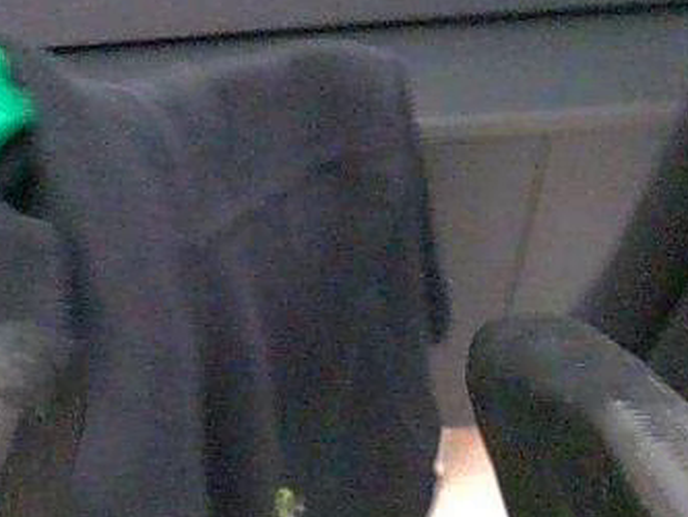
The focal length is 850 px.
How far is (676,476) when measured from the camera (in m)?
0.07

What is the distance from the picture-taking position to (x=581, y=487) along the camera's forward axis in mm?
76

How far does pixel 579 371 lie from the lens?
0.08 metres

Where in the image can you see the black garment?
(224, 329)

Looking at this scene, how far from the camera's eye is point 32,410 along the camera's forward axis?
72mm

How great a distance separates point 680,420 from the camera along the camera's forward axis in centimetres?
7.3
